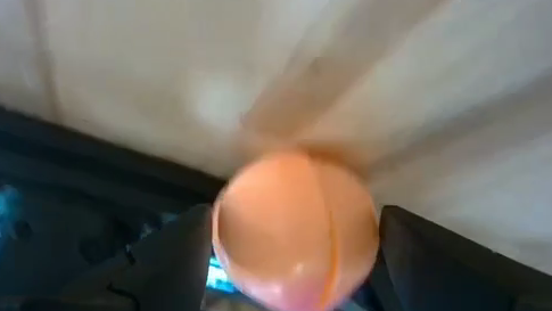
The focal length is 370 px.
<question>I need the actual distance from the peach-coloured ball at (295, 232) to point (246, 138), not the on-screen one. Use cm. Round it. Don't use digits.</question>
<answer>Four centimetres.</answer>
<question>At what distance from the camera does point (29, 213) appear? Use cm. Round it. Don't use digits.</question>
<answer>Twelve centimetres.</answer>
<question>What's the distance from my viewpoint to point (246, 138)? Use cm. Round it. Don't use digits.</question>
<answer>Twelve centimetres.</answer>
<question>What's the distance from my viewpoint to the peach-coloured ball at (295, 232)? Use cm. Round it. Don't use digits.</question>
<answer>Eleven centimetres.</answer>
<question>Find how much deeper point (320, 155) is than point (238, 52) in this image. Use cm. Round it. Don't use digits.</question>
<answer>Four centimetres.</answer>
